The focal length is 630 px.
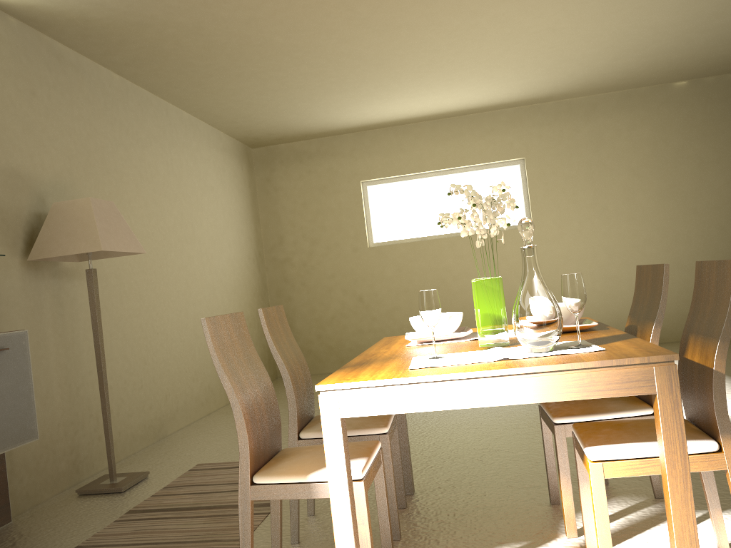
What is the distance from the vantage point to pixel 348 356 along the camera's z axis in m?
8.01

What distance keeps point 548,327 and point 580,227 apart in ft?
19.6

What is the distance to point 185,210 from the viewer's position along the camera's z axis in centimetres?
608

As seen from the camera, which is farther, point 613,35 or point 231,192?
point 231,192

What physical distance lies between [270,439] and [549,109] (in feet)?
20.9

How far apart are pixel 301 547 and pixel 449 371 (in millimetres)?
1305

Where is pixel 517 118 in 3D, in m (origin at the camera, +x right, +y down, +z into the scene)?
(1.83, -1.87, 7.63)

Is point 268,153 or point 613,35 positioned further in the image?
point 268,153

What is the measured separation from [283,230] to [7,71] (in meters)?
4.47

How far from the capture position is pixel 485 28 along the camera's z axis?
5066 millimetres

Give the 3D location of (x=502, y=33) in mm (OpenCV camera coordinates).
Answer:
(1132, -1979, 5215)

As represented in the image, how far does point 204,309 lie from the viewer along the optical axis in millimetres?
6249

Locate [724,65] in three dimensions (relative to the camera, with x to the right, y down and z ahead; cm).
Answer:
(389, -226, 687)

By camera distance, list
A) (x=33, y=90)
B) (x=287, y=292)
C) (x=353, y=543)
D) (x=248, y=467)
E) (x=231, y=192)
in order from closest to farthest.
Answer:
(x=353, y=543) < (x=248, y=467) < (x=33, y=90) < (x=231, y=192) < (x=287, y=292)

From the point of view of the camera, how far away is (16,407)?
10.2 ft

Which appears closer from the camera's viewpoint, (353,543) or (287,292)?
(353,543)

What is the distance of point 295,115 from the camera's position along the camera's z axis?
690 cm

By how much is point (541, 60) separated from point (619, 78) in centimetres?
143

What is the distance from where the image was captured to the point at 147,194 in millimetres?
5398

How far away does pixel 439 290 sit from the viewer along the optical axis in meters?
7.80

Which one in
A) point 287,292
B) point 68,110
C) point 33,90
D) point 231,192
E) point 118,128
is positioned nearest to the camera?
point 33,90

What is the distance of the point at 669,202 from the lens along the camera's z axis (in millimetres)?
7337

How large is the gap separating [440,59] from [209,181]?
2732 millimetres
